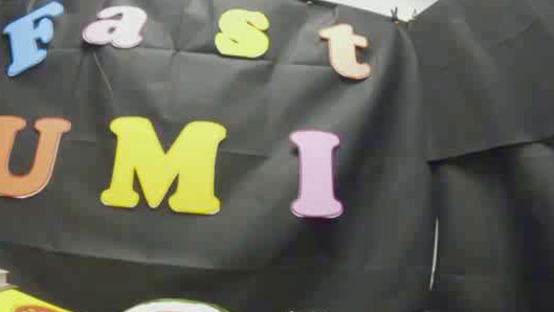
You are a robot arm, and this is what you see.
Query: Tell me which of pixel (369, 222) and pixel (368, 30) is more distant from the lens.
Result: Pixel (368, 30)
Query: How far is pixel (83, 2) from me, looking through this camera?
Result: 105.8 cm
Query: camera to pixel (193, 47) distance pls
Result: 108.6 cm
Query: Using depth, how far is pixel (446, 111) from pixel (414, 154)?
Result: 20.9 cm
Query: Give me the range from the camera to pixel (446, 111).
Result: 103.6 cm
Query: Determine whether pixel (414, 154) is positioned at a distance of less than 190 cm from the camera. Write 1 for yes and 0 for no.
Result: 1
Query: From pixel (193, 47), how far is pixel (369, 222)?
Result: 87.9 cm
